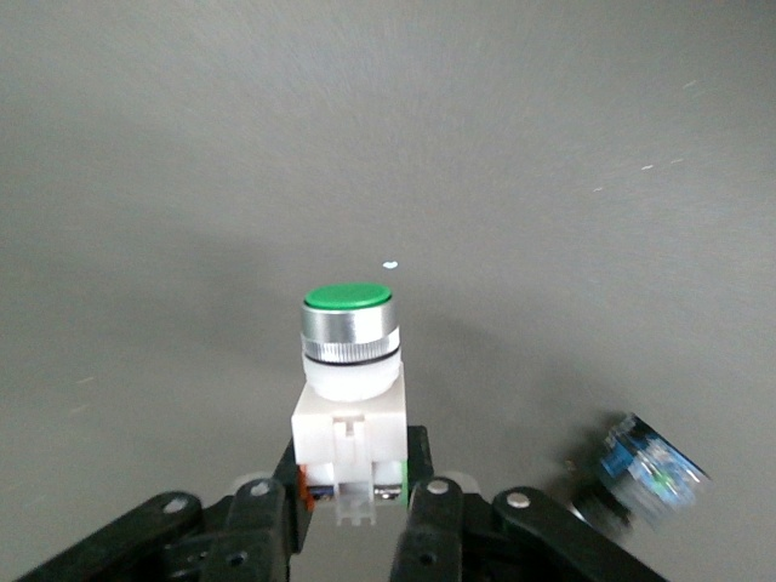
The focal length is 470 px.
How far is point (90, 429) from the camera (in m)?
0.260
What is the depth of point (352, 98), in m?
0.216
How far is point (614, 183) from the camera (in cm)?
22.5
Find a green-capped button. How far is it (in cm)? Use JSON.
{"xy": [346, 296], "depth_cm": 13.3}
